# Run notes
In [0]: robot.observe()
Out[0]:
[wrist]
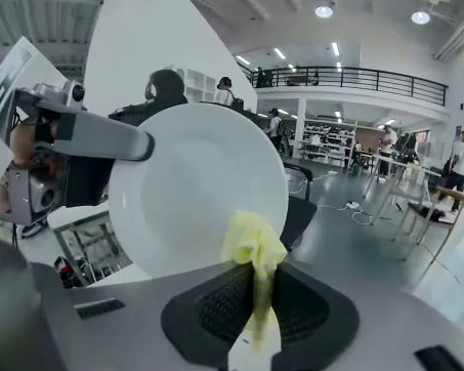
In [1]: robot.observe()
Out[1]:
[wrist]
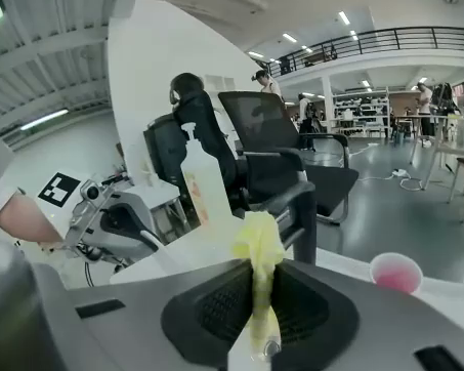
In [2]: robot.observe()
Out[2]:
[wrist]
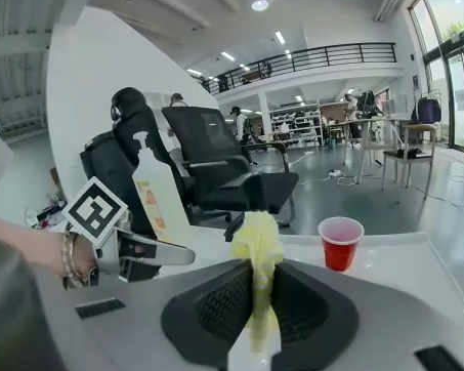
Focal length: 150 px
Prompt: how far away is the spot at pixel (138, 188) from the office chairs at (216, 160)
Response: ~0.320 meters

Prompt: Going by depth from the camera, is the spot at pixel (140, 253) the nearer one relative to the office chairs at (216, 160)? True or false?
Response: true

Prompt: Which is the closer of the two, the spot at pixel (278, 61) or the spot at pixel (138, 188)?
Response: the spot at pixel (138, 188)

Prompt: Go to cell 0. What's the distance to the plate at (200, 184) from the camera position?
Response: ~0.137 meters

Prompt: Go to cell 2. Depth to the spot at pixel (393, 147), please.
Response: ~1.084 meters

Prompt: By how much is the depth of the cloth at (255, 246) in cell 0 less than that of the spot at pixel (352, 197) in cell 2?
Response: 1.139 meters

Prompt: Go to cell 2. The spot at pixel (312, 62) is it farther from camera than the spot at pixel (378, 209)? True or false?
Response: true

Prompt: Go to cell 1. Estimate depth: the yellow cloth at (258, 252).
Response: ~0.091 meters

